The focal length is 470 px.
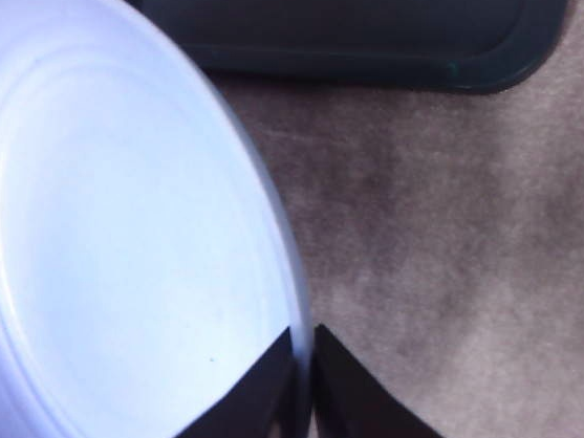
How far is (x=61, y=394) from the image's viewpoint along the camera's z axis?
198 millimetres

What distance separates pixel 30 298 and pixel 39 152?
0.065m

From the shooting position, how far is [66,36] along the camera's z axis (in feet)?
0.467

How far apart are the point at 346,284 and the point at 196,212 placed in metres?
0.076

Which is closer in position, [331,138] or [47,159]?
[47,159]

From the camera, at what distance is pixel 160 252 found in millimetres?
155

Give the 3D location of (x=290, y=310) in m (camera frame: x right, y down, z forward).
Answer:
(0.000, 0.019, 0.100)

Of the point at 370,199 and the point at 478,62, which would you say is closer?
the point at 478,62

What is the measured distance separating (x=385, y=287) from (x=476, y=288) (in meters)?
0.033

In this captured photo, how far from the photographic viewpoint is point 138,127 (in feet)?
0.474

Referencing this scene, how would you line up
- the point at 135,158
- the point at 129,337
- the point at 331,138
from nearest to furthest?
the point at 135,158 → the point at 129,337 → the point at 331,138

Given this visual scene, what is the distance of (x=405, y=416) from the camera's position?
7.9cm

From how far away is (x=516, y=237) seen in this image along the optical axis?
0.528 ft

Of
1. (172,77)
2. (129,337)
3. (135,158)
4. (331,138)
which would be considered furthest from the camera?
(331,138)

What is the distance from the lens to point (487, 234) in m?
0.165

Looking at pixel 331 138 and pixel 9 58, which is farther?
pixel 331 138

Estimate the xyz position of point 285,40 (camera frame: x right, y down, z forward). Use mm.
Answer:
(-3, -76, 204)

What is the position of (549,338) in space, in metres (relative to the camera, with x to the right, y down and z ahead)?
(0.085, 0.040, 0.155)

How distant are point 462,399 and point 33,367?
174 mm

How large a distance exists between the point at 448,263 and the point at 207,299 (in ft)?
0.286

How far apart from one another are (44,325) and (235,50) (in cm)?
14.2

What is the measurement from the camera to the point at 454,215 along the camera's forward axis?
17.1 cm

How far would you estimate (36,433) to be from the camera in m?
0.197
